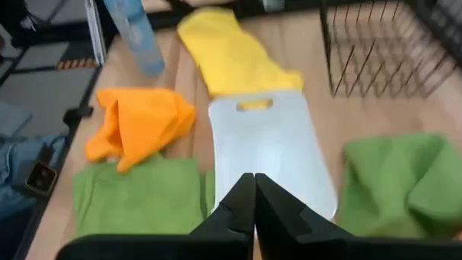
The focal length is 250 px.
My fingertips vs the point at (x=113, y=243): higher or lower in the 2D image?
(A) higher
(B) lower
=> A
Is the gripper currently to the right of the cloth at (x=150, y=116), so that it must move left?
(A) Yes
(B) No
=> A
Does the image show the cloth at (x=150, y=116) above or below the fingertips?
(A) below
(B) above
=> B
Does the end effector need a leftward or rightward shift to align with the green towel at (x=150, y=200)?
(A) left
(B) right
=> A
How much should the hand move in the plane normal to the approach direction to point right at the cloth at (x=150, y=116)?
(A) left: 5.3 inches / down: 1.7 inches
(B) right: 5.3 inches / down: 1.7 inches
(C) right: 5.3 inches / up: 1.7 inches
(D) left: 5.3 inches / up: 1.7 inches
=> A
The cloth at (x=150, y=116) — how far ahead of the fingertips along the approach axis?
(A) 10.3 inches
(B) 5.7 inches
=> A
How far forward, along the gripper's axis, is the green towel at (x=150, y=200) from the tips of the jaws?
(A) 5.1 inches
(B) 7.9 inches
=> B
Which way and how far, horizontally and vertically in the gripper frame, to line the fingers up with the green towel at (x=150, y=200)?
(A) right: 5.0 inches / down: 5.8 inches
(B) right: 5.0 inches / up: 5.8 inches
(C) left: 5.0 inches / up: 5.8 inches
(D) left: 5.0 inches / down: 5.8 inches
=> D
